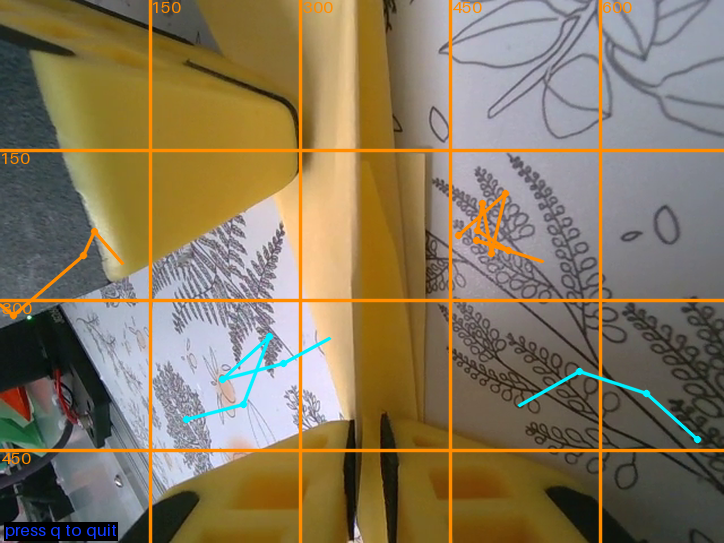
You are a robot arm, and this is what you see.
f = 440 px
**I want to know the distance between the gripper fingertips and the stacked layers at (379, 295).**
1.3 inches

